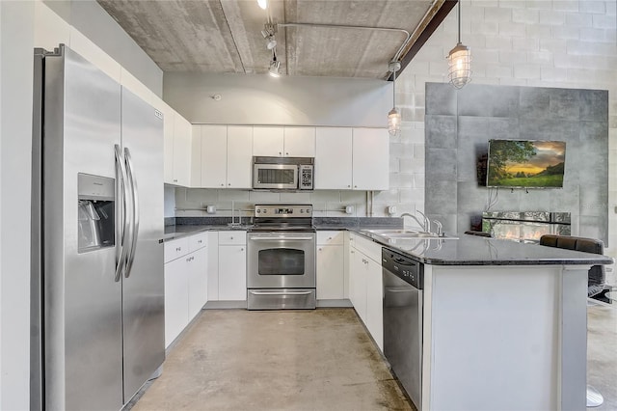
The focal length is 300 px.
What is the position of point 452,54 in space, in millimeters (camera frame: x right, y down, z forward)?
(943, -987, 1935)

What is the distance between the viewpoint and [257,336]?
8.80ft

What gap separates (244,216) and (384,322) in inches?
92.4

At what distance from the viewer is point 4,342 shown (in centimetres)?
74

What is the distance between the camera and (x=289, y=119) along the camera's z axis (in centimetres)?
364

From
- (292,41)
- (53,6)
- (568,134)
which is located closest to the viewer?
(53,6)

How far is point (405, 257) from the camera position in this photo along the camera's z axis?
5.57ft

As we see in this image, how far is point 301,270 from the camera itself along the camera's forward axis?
3402 mm

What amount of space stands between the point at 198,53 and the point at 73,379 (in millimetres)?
3005

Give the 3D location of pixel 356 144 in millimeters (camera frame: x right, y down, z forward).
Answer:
(592, -759, 3668)

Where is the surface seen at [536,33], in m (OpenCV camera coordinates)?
(3.21, -2.43, 4.17)

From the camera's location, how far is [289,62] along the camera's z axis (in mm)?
3281

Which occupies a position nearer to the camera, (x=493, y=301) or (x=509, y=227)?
(x=493, y=301)

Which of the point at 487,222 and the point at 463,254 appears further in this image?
the point at 487,222

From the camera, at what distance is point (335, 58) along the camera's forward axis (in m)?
3.18

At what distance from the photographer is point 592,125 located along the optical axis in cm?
416

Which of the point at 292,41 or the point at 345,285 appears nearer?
the point at 292,41

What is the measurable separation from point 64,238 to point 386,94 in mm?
3538

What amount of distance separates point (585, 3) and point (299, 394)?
244 inches

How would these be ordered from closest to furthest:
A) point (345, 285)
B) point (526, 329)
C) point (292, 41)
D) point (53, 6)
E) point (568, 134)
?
1. point (526, 329)
2. point (53, 6)
3. point (292, 41)
4. point (345, 285)
5. point (568, 134)

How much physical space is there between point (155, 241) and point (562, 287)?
7.39ft

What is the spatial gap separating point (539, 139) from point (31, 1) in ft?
16.8

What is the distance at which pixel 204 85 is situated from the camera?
3600mm
